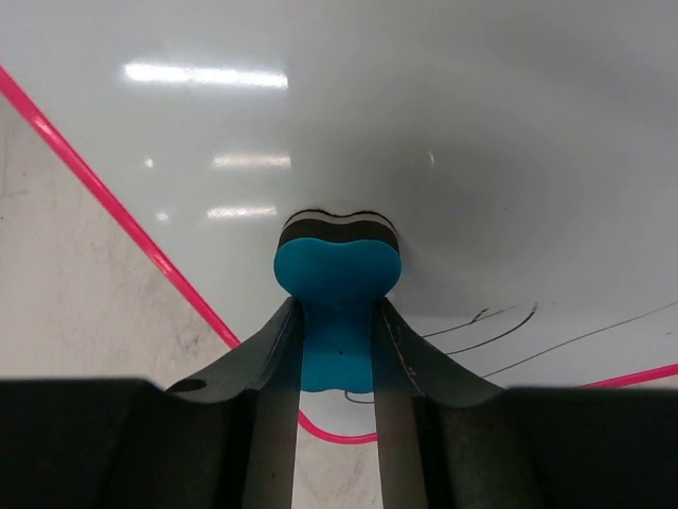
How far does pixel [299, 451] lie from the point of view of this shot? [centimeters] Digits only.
25.2
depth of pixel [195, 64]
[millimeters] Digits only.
118
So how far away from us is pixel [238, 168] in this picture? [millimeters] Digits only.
135
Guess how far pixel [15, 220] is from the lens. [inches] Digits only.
13.1
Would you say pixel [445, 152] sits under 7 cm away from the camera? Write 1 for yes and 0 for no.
0
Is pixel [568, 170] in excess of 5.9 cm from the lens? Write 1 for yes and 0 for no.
1
